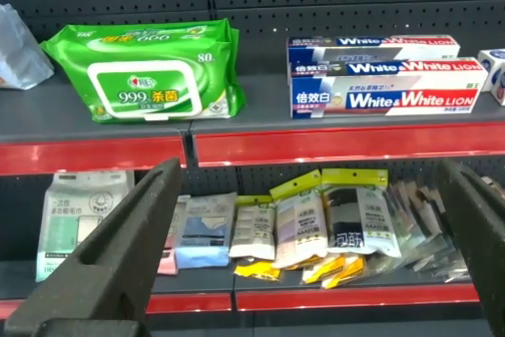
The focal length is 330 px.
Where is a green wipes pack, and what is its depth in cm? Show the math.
Pixel: (152, 70)
Edge pixels: (67, 75), (233, 68)
Apparent span = sqrt((233 - 67)^2 + (75 - 68)^2) = 166 px
Real span: about 18.7 cm
Distance from the camera = focal length * real span / apparent span = 330 * 18.7 / 166 = 37.2 cm
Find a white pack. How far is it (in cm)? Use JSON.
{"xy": [85, 194], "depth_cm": 74.4}
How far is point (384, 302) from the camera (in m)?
0.682
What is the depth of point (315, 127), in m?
0.403
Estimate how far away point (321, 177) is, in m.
0.788
